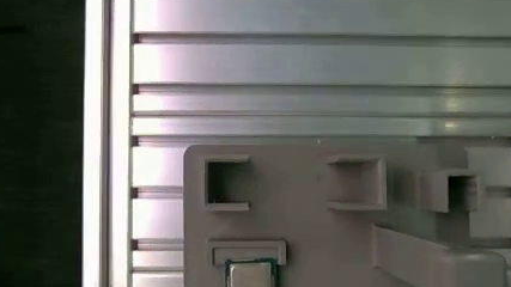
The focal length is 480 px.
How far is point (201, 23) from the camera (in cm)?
36.8
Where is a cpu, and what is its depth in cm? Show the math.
Pixel: (249, 282)
Endpoints: (225, 283), (278, 283)
Size in pixels = 278 − 225 = 53 px
Physical size ≈ 3.8 cm
Distance = focal length × physical size ÷ size in pixels = 480 × 3.8 ÷ 53 = 34.4 cm
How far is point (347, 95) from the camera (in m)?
0.369
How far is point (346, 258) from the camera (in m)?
0.357
